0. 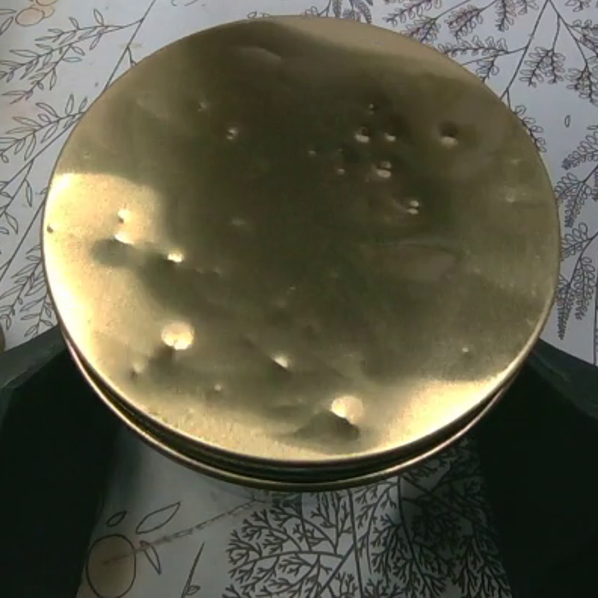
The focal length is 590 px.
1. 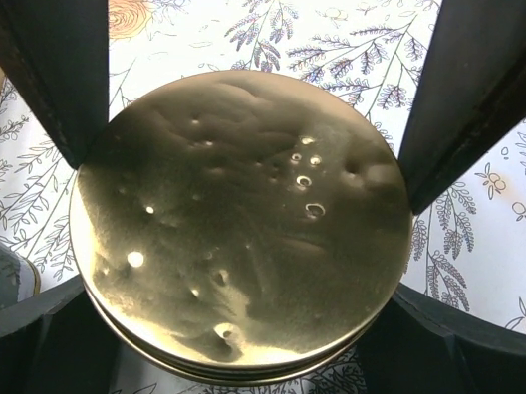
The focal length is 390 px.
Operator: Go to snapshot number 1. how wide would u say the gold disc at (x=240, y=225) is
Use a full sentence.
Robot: Side to side, the width of the gold disc at (x=240, y=225) is about 74 mm.
